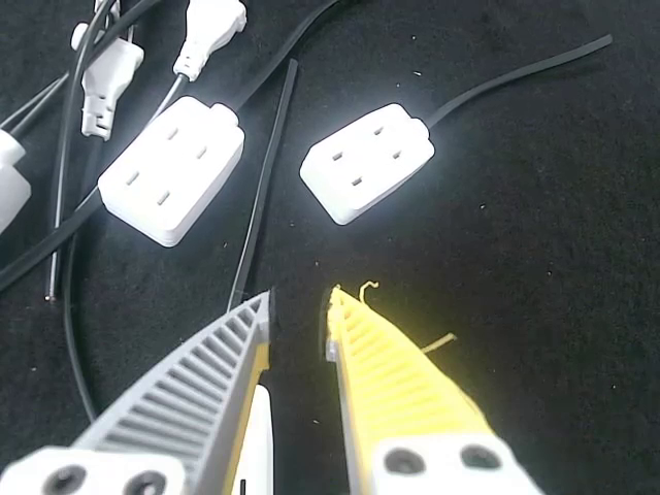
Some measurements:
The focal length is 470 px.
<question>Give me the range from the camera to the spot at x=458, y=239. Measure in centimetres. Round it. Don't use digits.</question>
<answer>Twenty centimetres.</answer>
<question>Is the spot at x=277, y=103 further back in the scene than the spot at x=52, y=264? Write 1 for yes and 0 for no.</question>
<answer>1</answer>
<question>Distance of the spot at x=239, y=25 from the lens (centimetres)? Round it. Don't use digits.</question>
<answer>Twenty centimetres.</answer>
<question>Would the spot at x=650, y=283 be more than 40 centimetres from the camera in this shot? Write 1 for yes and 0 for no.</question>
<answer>0</answer>
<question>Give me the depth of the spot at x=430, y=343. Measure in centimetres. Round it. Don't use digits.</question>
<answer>Eighteen centimetres.</answer>
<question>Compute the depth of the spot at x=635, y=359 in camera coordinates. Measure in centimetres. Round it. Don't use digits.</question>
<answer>Twenty centimetres.</answer>
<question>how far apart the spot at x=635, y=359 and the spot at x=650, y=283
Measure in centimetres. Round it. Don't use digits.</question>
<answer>Four centimetres.</answer>
